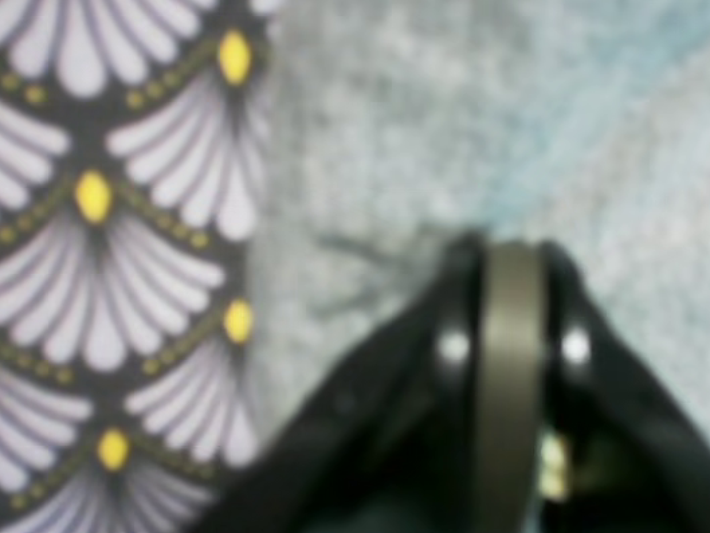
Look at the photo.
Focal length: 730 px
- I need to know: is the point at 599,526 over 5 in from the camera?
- No
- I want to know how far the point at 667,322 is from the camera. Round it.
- I'd say 5 in.
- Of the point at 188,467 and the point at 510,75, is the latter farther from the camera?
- No
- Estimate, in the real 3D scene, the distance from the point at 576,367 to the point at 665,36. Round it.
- My estimate is 2 in.
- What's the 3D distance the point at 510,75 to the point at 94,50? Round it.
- Approximately 2 in.
